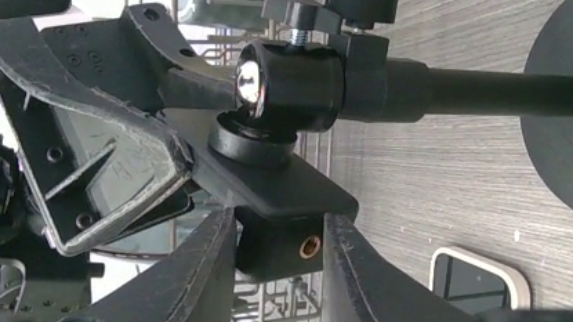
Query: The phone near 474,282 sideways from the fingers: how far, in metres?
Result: 0.110 metres right
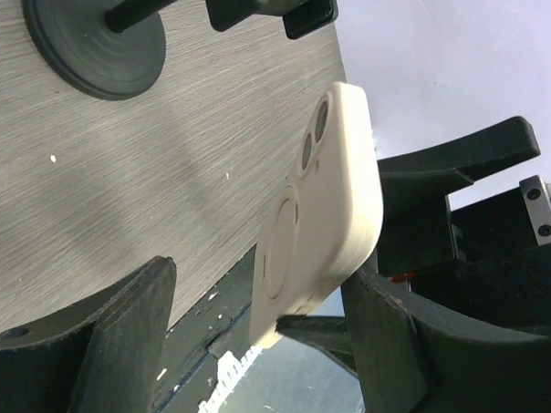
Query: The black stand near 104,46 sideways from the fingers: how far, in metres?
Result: 0.120 metres left
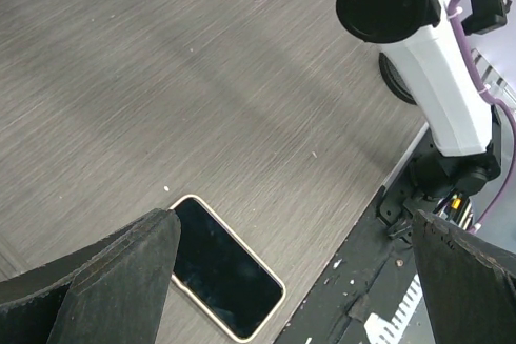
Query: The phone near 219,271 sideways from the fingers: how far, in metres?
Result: 0.080 metres left
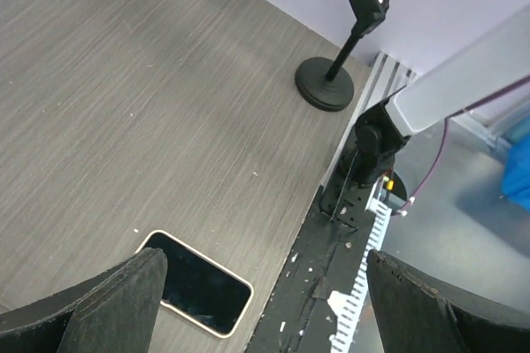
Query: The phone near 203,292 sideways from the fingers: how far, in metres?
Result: 0.081 metres left
